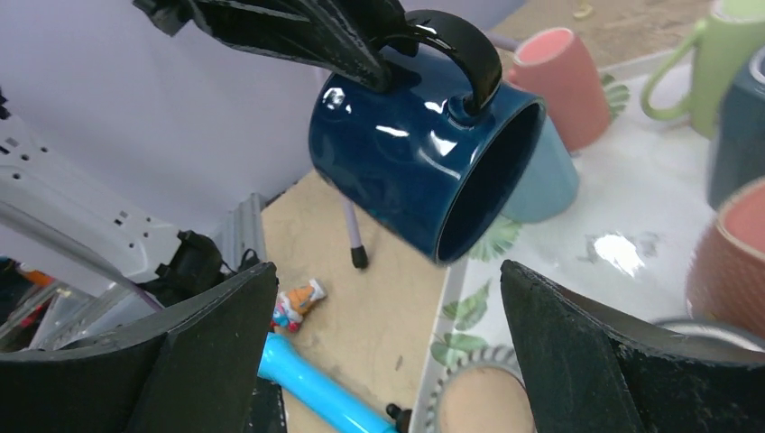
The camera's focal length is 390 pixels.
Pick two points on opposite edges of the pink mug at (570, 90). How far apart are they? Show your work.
Actual size ≈ 12.1 cm
Edge pixels: (527, 40), (605, 130)
Apparent size = √((605 - 527)² + (130 - 40)²) = 119 px
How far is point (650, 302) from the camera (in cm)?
28.4
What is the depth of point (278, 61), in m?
0.659
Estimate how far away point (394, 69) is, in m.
0.159
